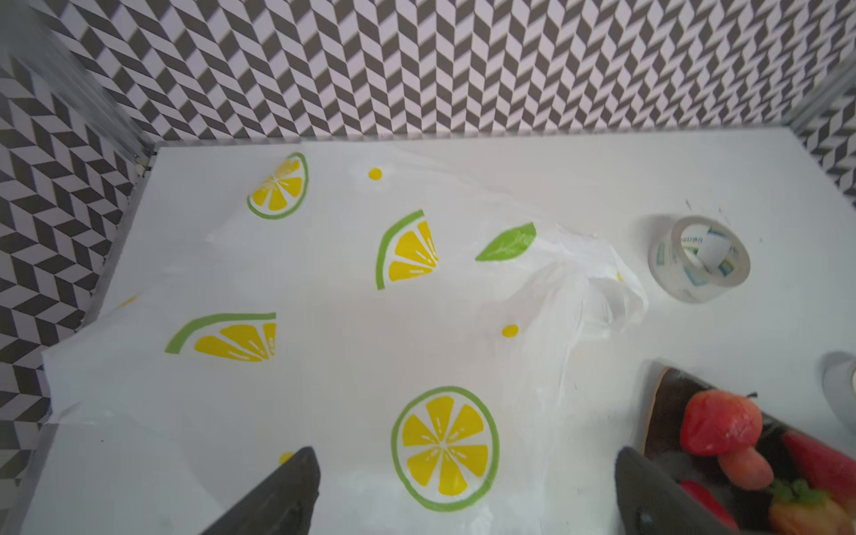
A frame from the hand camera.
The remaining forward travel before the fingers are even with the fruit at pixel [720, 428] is 14.6 cm.
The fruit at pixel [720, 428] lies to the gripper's right.
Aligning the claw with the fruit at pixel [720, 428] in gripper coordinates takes 27.5 cm right and 16.9 cm down.
